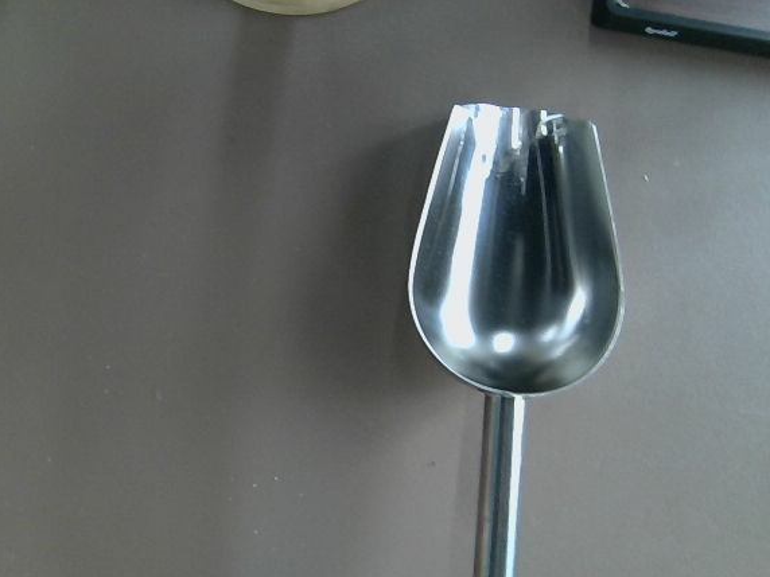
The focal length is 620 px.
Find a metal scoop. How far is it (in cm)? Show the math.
Pixel: (517, 287)
Edge pixels: (516, 108), (516, 552)
Size in the image = 552 − 108 = 444 px
Real size ≈ 21.2 cm
Depth = focal length × real size / size in the image = 620 × 21.2 / 444 = 29.6 cm
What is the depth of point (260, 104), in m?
0.313
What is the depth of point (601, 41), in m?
0.321
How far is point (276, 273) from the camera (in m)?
0.314
